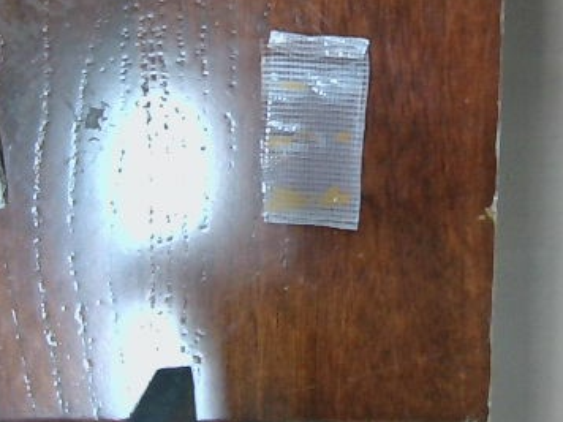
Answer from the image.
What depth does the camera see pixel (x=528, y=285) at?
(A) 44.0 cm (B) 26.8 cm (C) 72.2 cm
A
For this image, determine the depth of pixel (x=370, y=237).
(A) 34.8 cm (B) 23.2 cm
B
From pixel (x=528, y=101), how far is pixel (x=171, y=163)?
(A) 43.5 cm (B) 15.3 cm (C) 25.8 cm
C
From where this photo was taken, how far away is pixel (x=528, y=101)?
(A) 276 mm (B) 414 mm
B
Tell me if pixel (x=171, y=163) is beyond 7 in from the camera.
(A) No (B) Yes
B
